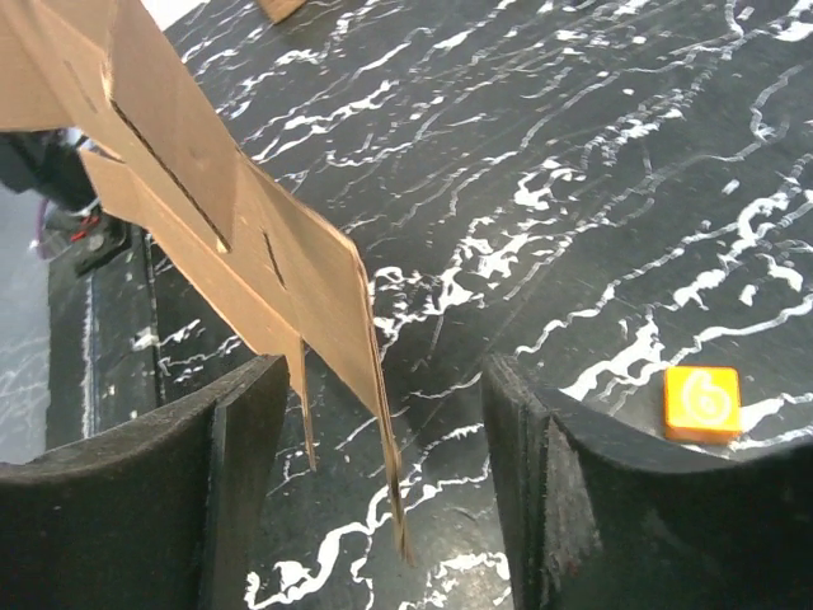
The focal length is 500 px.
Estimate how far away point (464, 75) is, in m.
0.410
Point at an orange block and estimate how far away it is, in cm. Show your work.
Location: (701, 397)
Edge pixels: (703, 367), (703, 441)
Span in pixels = 441 − 367 = 74 px
True span ≈ 3.5 cm
Depth = focal length × true span ÷ span in pixels = 500 × 3.5 ÷ 74 = 23.6 cm
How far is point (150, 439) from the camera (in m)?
0.082
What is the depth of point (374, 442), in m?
0.306
